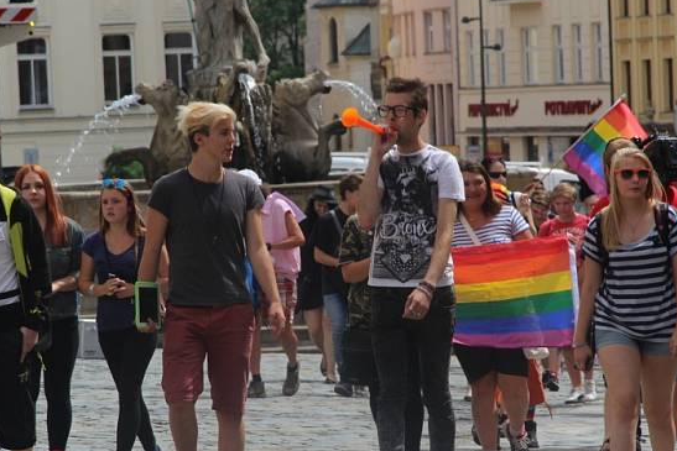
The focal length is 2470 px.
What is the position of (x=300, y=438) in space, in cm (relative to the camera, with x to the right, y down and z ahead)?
(-24, 136, 1573)

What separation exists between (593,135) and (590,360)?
254 inches

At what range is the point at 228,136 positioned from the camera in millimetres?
10954

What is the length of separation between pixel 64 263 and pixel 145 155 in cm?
2095

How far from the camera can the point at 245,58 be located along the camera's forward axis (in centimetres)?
3336

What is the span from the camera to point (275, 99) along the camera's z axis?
33986 millimetres

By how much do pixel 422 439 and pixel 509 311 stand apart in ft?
5.61

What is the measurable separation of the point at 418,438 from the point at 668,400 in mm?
1443

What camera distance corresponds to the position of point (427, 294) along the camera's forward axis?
10.7m

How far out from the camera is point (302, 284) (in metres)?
20.9

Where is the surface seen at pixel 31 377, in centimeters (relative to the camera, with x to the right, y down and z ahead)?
(-154, 76, 1235)

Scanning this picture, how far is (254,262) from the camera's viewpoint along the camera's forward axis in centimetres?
1105

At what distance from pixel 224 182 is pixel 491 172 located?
6677 mm

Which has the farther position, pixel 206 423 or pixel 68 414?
pixel 206 423

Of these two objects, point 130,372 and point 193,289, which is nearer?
point 193,289

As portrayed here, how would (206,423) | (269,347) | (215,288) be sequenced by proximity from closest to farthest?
1. (215,288)
2. (206,423)
3. (269,347)

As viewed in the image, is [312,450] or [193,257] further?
[312,450]

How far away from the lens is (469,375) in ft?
44.7

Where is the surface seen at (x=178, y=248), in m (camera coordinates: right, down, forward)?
(-0.71, 0.10, 10.94)

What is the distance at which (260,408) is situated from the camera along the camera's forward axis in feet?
60.1

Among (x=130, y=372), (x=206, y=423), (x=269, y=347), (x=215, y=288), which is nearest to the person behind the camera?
(x=215, y=288)

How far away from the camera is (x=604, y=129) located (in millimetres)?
17547

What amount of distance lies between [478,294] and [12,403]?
3.50 metres
